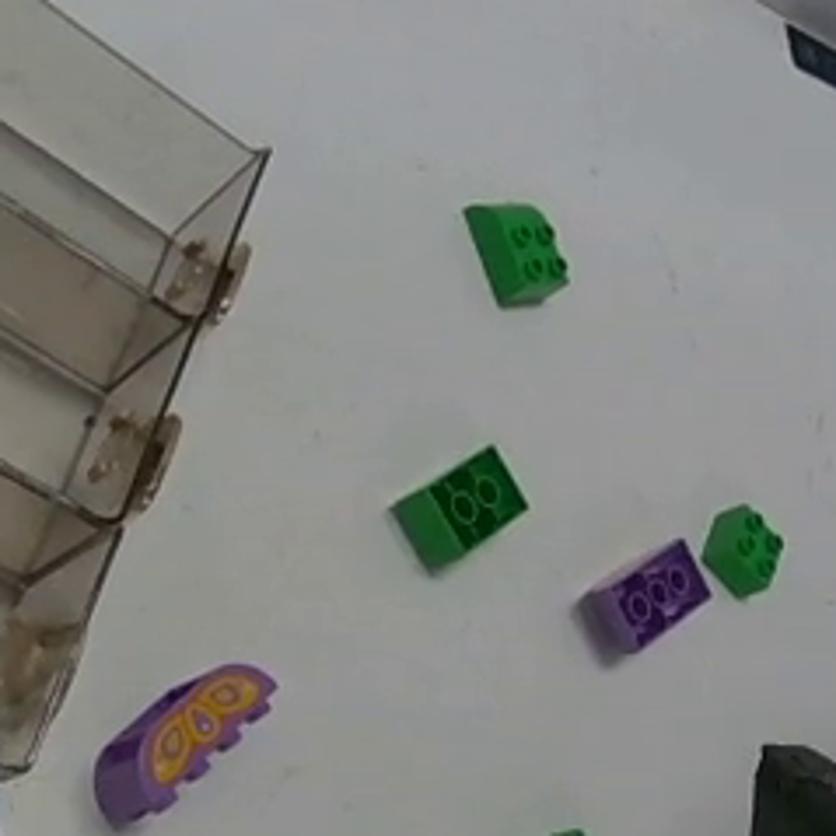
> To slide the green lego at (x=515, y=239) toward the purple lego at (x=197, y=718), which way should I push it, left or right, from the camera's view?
left
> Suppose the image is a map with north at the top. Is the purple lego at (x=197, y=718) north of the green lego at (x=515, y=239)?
no
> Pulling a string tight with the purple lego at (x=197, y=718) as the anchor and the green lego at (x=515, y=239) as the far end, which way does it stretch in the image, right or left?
right
